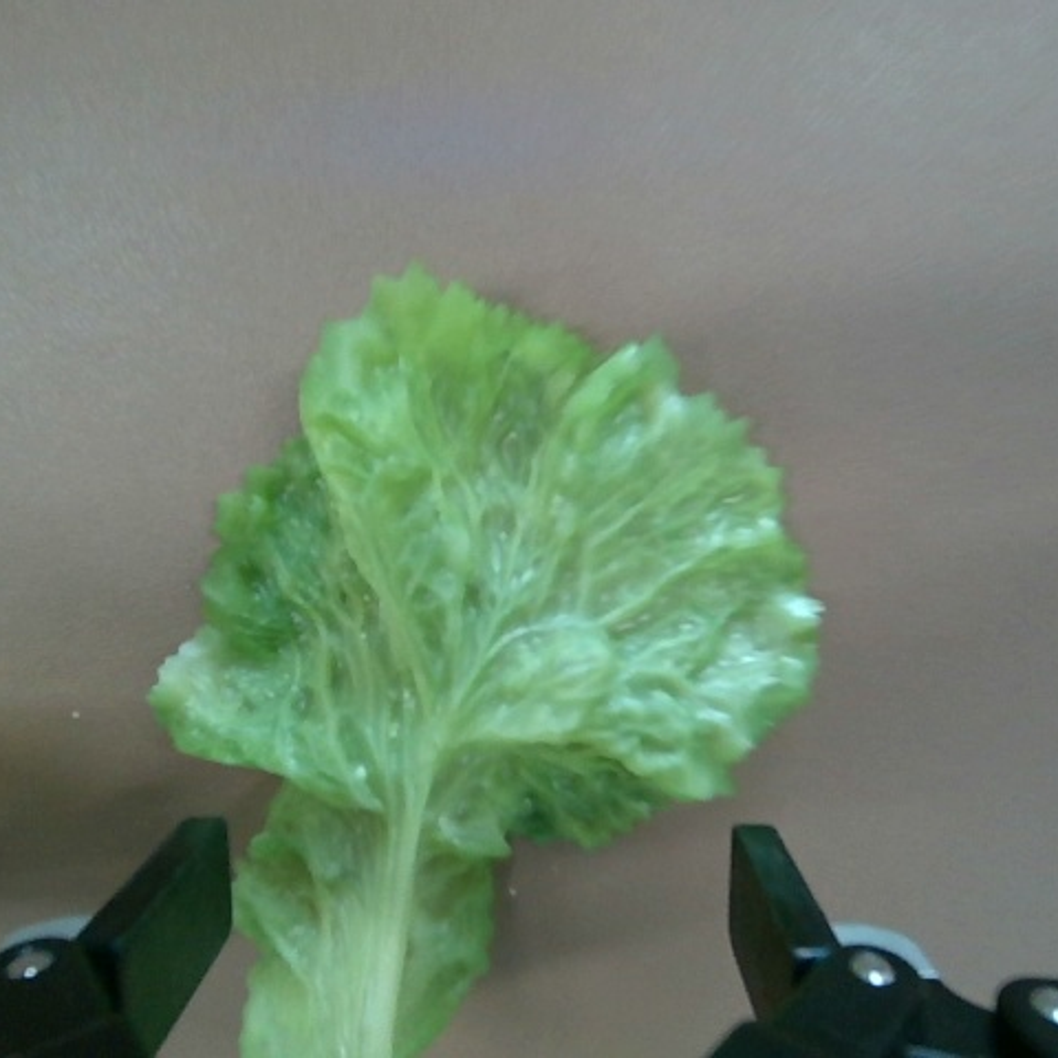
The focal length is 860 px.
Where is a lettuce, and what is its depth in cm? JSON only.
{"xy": [510, 611], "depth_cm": 15.4}
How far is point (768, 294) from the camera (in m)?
0.159
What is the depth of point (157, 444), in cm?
16.4
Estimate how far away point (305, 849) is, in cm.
16.1
